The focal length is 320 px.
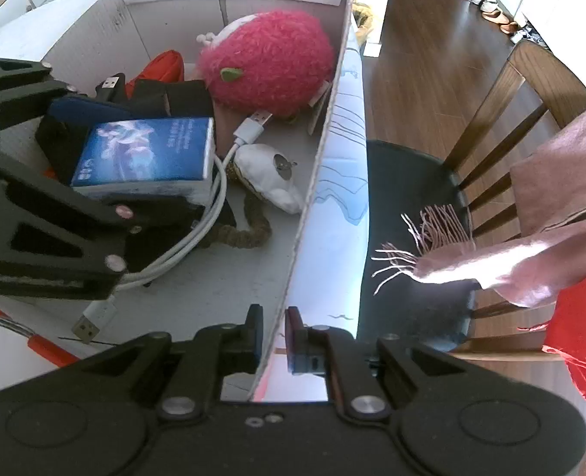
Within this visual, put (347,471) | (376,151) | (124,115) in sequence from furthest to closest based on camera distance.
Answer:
(376,151)
(124,115)
(347,471)

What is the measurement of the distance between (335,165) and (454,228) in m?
0.420

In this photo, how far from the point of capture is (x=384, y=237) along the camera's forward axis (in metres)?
0.553

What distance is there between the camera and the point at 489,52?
1429 millimetres

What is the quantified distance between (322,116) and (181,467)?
22.0cm

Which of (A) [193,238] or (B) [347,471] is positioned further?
(A) [193,238]

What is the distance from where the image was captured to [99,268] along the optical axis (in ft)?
0.304

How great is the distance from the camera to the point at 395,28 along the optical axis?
1.437 metres

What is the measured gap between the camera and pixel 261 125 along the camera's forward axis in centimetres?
19.7

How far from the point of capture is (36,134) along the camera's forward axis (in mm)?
171

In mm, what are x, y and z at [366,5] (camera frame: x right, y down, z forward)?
(319, -954, 1051)

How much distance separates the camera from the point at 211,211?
0.179m

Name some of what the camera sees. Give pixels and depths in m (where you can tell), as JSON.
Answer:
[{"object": "wooden chair", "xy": [493, 115], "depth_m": 0.467}, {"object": "pink scarf", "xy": [562, 211]}, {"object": "white table", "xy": [342, 211], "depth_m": 0.234}, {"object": "white USB cable", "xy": [195, 241]}, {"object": "white pouch", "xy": [269, 176], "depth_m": 0.200}]

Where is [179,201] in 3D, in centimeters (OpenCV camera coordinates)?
(-5.9, -1.9, 15.9)

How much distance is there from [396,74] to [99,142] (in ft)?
4.791

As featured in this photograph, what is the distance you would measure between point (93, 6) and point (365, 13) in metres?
1.218

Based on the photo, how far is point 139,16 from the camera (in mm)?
230

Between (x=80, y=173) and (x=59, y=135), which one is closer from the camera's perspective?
(x=80, y=173)
